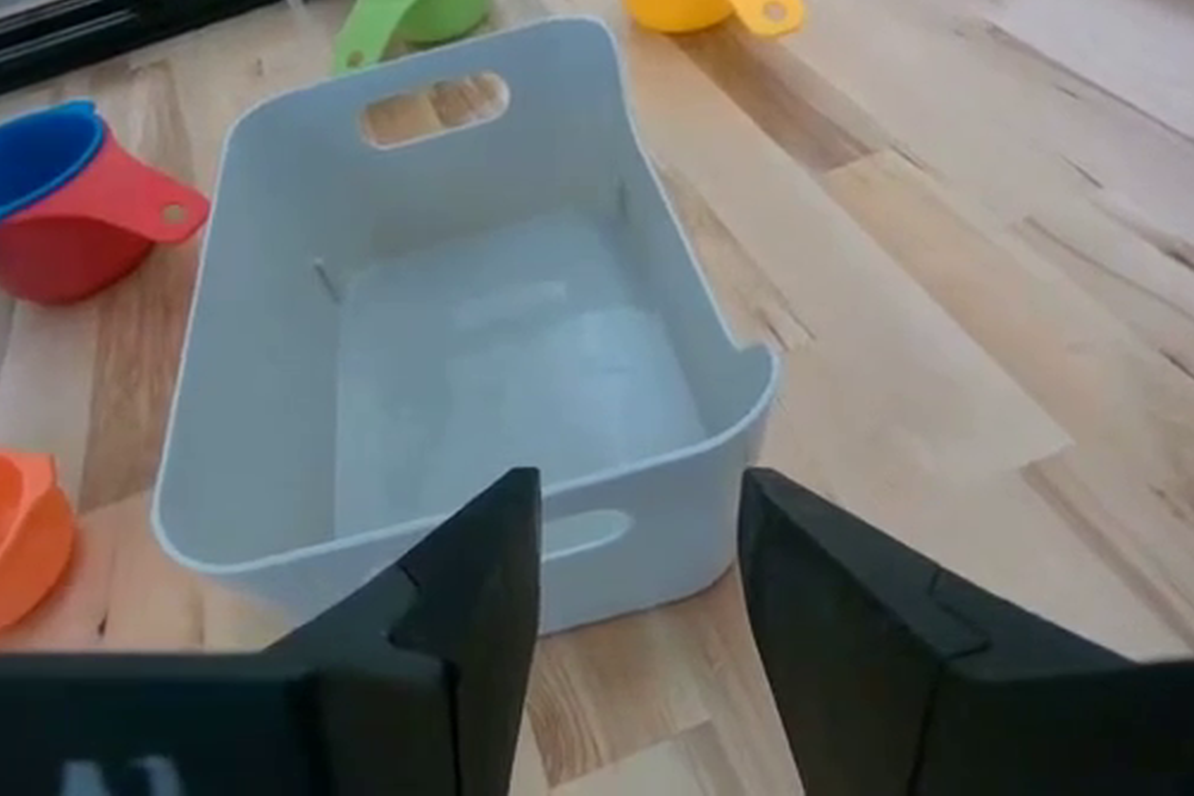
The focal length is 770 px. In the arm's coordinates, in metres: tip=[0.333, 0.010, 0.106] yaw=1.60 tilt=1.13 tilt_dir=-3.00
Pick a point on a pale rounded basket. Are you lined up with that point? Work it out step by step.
Pale rounded basket: pixel (442, 346)
Spot straight below the gripper: (720, 759)
Offset right in the image ≈ -0.087 m
Offset up in the image ≈ 0.149 m
Image right, in the arm's axes = (cos(yaw), sin(yaw)) = (cos(1.60), sin(1.60)) = (-0.029, 1.000)
Image up, in the arm's axes = (-sin(yaw), cos(yaw)) = (-1.000, -0.029)
Move = offset right * image right + offset up * image up = -0.087 * (-0.029, 1.000) + 0.149 * (-1.000, -0.029) = (-0.146, -0.091) m
Goal = tip + move = (0.333, 0.010) + (-0.146, -0.091) = (0.187, -0.081) m
Distance to move = sqrt((-0.146)^2 + (-0.091)^2) = 0.172 m
Lined up (within 0.02 m)? 0.172 >= 0.02, so no
